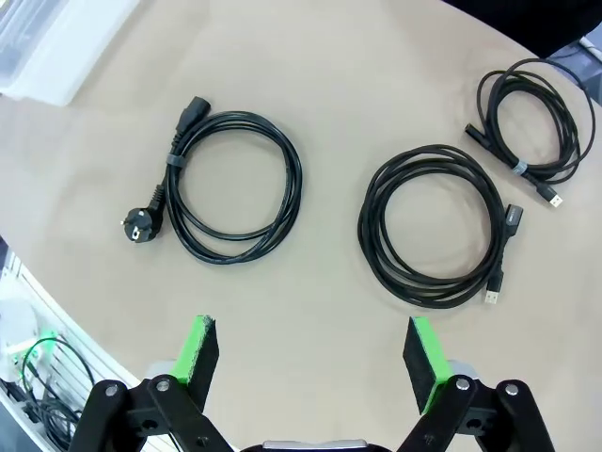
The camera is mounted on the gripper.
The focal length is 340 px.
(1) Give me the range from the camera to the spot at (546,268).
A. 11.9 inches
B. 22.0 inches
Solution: A. 11.9 inches
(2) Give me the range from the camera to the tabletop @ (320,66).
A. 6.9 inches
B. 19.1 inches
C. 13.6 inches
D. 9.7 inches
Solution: C. 13.6 inches
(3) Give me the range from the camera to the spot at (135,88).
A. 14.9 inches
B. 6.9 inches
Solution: A. 14.9 inches
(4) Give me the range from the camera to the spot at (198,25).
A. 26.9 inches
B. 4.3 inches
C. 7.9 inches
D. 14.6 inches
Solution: D. 14.6 inches
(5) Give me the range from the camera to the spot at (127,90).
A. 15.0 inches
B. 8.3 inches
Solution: A. 15.0 inches
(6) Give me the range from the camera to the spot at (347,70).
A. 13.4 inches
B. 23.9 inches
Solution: A. 13.4 inches
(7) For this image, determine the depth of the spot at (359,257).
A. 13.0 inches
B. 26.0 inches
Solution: A. 13.0 inches
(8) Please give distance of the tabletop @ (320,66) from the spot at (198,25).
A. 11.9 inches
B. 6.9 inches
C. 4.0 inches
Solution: B. 6.9 inches
